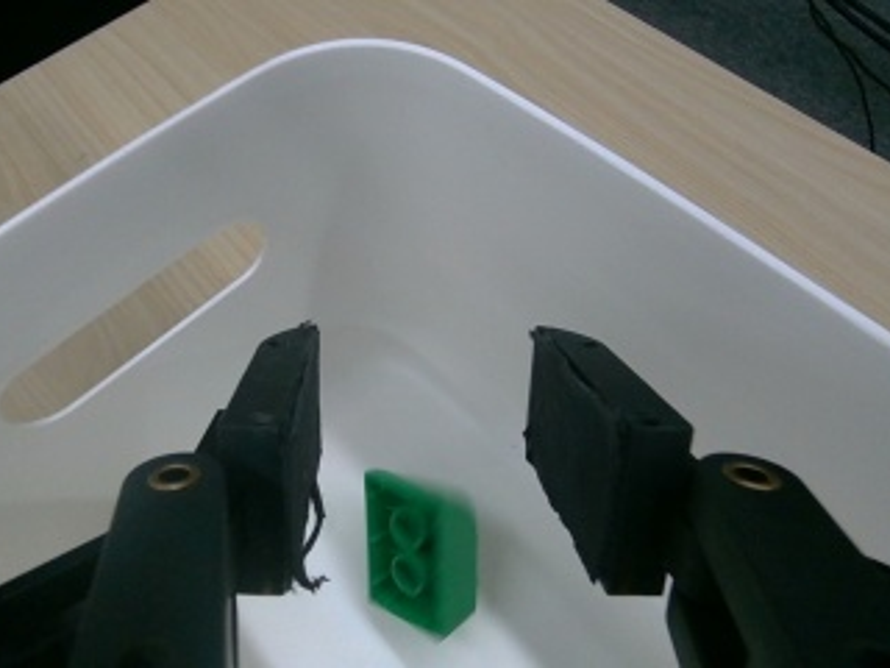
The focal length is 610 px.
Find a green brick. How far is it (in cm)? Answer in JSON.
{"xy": [421, 533], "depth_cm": 18.6}
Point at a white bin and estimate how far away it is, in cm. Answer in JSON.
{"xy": [463, 226], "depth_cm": 17.2}
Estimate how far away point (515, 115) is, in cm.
13.1
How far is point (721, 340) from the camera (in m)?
0.129
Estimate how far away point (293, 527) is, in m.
0.076
